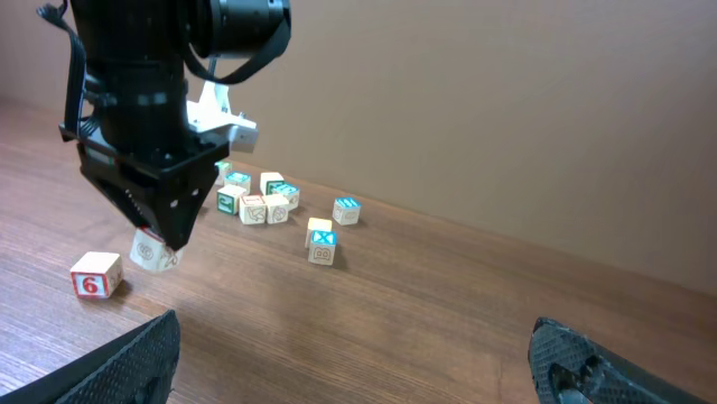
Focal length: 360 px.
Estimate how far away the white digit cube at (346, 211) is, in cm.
52.1
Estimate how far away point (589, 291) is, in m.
0.497
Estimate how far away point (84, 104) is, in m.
0.250
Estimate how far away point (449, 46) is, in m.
0.538
